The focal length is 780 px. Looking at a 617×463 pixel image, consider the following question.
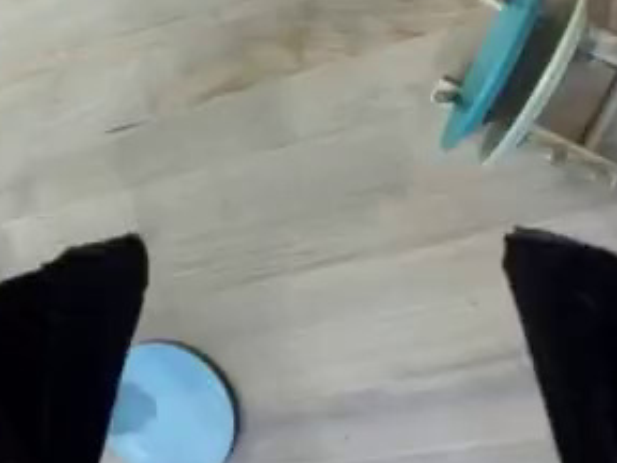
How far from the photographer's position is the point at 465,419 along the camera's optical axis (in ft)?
1.796

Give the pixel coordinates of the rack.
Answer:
(566, 93)

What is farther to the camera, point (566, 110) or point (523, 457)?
point (523, 457)

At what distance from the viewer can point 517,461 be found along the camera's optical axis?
1.778 feet

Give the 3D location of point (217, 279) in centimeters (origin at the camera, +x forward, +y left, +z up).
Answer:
(58.6, 6.8, -3.6)

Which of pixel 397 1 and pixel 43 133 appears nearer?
pixel 397 1

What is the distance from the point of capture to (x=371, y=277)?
54.9 centimetres

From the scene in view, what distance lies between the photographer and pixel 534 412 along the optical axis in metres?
0.532

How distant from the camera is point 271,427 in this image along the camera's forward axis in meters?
0.595

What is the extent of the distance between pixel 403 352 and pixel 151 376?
19.9cm

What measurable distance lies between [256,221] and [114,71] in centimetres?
15.4

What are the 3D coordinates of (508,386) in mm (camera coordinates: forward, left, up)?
(533, -135, -105)

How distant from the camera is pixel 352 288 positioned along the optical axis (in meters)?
0.554

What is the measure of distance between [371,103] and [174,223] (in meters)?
0.175

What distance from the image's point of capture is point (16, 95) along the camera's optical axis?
1.996 feet

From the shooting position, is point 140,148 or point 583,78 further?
point 140,148

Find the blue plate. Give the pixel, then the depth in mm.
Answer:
(170, 412), 614 mm

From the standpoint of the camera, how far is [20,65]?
60.2 centimetres

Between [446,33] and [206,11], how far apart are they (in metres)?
0.170
